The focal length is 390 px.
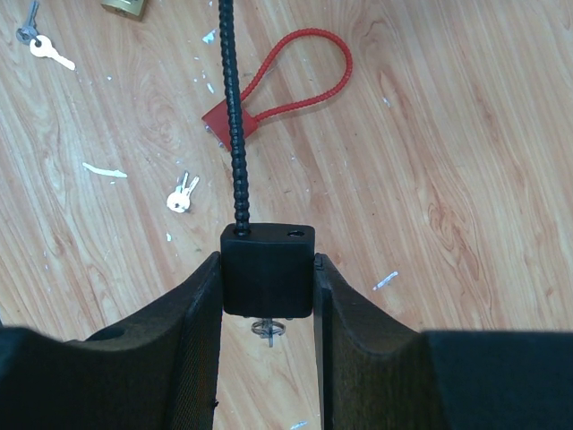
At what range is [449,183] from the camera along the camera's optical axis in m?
0.348

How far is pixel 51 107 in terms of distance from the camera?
29.6cm

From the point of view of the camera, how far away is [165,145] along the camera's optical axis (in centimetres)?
30.9

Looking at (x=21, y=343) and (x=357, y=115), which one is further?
(x=357, y=115)

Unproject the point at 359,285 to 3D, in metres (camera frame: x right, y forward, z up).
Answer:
(0.063, 0.334, -0.061)

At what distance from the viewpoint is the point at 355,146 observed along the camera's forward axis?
13.14 inches

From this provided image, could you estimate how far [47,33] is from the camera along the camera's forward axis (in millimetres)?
296

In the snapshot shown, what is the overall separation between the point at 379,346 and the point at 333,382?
0.085 ft

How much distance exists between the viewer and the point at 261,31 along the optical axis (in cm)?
32.1

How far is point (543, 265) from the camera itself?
36.2 centimetres

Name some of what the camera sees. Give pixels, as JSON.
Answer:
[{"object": "small ring", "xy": [268, 329]}]

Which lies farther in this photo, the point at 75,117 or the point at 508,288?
the point at 508,288

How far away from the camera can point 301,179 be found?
12.84 inches

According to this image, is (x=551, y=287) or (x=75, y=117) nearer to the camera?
(x=75, y=117)

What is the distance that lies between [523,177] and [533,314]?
0.425ft

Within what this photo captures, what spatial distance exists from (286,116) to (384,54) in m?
0.106

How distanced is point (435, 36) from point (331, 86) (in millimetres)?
110

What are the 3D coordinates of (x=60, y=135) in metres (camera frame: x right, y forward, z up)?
(-0.175, 0.297, 0.062)
